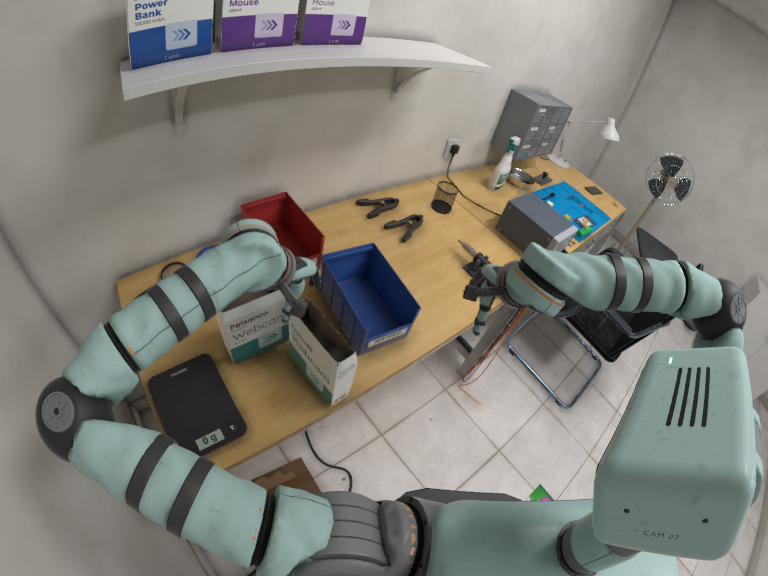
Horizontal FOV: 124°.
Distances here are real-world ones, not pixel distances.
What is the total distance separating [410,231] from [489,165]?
826 millimetres

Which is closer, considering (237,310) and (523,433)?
(237,310)

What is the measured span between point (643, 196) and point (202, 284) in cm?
362.2

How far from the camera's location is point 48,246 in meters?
0.604

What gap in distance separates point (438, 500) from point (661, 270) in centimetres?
52.2

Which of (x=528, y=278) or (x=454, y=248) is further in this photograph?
(x=454, y=248)

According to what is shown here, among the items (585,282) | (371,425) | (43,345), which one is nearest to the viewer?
(585,282)

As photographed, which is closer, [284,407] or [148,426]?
[284,407]

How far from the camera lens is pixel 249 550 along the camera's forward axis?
0.233 meters

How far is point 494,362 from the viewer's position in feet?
5.965

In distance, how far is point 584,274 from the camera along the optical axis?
0.353m

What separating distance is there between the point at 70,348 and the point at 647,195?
4.039 m

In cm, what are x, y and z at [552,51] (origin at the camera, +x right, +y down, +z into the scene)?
(80.6, -113.1, 130.3)

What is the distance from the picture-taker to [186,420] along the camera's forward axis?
625 millimetres

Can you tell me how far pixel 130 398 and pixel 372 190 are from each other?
1321mm

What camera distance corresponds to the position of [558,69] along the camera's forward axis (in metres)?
1.440

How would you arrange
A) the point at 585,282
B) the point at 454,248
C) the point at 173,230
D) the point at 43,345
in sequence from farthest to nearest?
1. the point at 454,248
2. the point at 173,230
3. the point at 43,345
4. the point at 585,282

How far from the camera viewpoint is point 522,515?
0.952 ft

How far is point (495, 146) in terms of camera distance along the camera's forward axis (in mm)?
1544

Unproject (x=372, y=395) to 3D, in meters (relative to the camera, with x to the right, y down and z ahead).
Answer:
(-0.052, 0.490, 1.570)

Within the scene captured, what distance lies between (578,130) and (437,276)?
1969mm

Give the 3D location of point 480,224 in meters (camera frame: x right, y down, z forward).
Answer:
(0.368, -0.242, 1.307)

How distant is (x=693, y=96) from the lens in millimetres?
1879
